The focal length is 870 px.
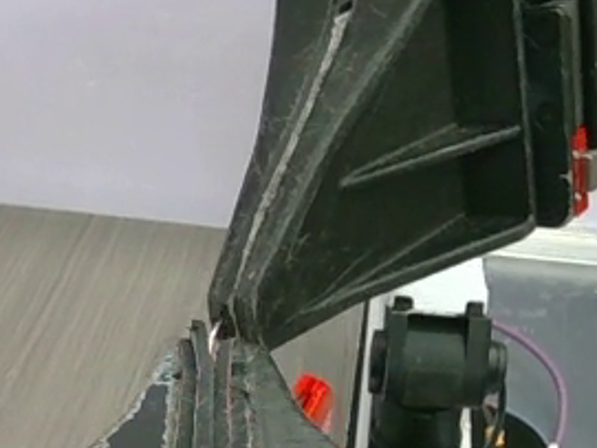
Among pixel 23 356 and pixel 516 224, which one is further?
pixel 23 356

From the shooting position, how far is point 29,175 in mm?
934

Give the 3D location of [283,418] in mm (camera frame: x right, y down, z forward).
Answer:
(-2, 23, 103)

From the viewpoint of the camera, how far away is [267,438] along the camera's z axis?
0.10m

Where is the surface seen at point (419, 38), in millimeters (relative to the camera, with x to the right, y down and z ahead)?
(25, -39, 186)

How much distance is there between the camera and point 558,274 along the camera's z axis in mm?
854

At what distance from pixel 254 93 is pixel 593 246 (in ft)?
1.21

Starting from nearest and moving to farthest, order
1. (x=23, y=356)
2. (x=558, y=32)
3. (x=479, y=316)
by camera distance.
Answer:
1. (x=558, y=32)
2. (x=479, y=316)
3. (x=23, y=356)

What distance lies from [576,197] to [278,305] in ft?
0.26

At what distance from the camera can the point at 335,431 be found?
0.69 meters

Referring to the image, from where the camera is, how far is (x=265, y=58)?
0.82 m

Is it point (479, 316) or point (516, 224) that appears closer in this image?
point (516, 224)

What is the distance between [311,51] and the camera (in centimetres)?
18.3

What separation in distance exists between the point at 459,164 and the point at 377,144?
0.03 meters

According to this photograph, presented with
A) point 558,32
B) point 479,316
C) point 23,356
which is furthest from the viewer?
point 23,356

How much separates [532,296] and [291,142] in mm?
696

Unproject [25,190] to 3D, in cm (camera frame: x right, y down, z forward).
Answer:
(-30.5, -3.7, 94.7)

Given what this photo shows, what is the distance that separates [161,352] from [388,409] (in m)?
0.22

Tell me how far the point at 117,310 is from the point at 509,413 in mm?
356

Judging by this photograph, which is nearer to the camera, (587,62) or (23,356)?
(587,62)

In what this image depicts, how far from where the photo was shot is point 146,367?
0.73 m

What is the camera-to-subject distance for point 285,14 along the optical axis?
19.2 centimetres

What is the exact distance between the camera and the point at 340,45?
0.18 meters
